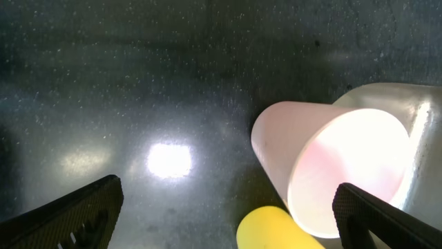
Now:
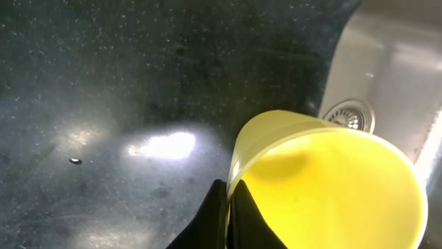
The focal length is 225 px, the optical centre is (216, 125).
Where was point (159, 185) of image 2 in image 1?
out of view
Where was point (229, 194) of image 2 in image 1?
on the gripper
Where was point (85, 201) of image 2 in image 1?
out of view
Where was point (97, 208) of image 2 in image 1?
out of view
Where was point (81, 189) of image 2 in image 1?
out of view
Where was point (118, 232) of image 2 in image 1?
out of view
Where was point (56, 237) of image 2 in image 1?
out of view
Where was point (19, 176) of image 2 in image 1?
out of view
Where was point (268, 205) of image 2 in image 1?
out of view
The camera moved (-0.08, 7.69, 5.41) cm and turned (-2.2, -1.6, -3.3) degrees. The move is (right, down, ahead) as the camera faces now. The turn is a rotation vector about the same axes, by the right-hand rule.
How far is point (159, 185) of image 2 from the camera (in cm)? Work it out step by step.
Same point in image 1: out of view, so can't triangulate
Depth by eye: about 15.8 cm
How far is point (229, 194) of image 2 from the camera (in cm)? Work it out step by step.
Same point in image 1: it moves with the camera, so can't triangulate
Depth by eye: about 8.3 cm
